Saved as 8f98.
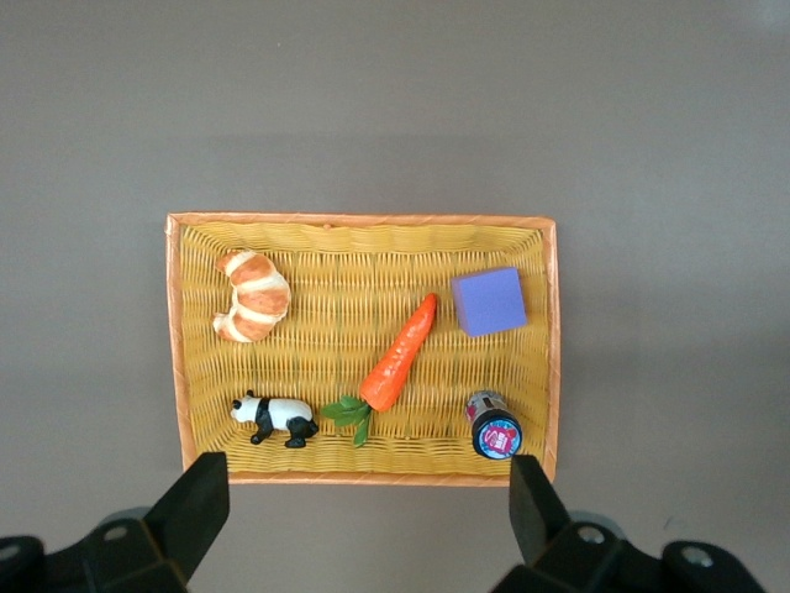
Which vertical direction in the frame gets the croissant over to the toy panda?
Down.

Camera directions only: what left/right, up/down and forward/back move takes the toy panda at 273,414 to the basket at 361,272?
Right by 9.6 centimeters, up by 15.8 centimeters, forward by 1.5 centimeters.

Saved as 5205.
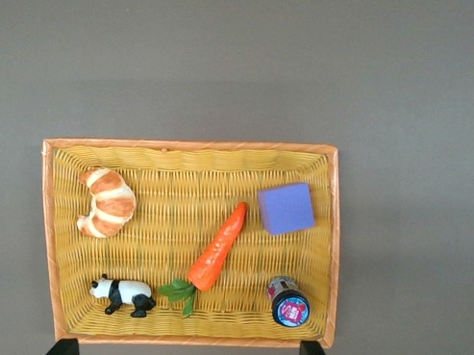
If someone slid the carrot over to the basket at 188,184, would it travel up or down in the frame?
Up.

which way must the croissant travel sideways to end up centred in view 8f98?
Right.

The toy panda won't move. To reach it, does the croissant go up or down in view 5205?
Down.

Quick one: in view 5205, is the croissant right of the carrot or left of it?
Left.

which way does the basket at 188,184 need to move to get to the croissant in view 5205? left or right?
Left.

